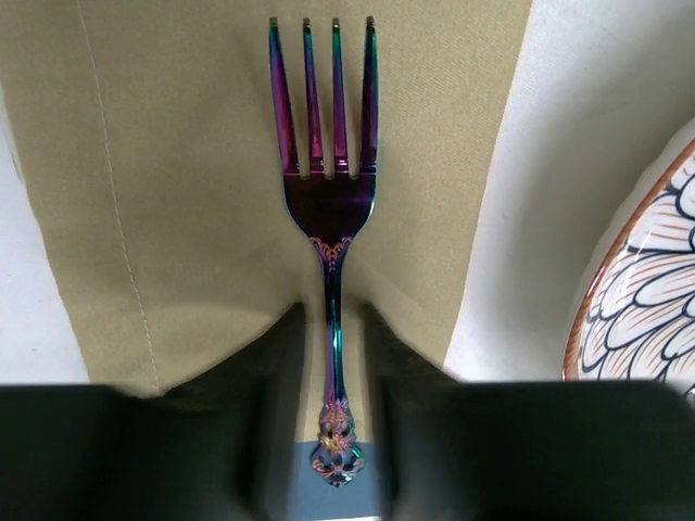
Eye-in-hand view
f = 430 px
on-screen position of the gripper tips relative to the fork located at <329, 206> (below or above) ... below
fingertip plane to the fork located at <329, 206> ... 0.7 cm
